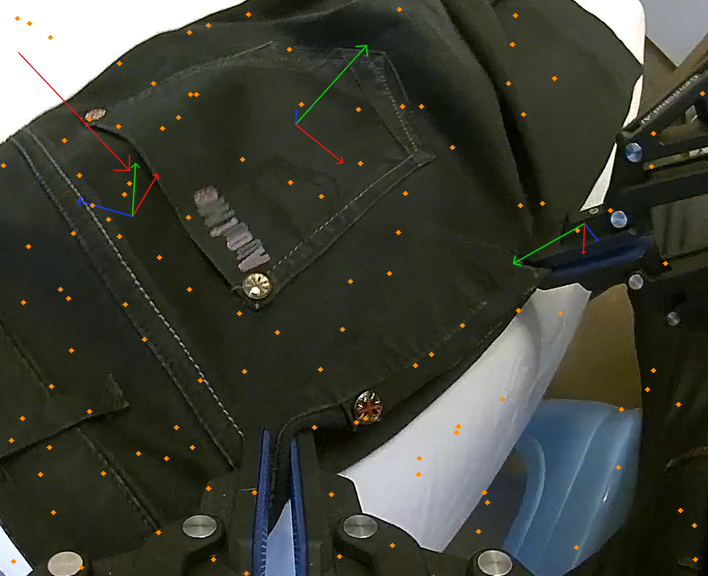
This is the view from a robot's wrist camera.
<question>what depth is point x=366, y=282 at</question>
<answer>Approximately 144 mm.</answer>
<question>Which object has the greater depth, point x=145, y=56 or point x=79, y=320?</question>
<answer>I think point x=145, y=56.</answer>
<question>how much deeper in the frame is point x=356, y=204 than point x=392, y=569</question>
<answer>96 mm.</answer>
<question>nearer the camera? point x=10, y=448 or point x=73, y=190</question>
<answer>It's point x=10, y=448.</answer>
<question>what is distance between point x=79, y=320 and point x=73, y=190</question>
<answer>I'd say 43 mm.</answer>
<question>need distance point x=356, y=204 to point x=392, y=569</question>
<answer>Roughly 120 mm.</answer>
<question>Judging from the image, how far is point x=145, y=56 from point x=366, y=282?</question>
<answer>I'd say 132 mm.</answer>
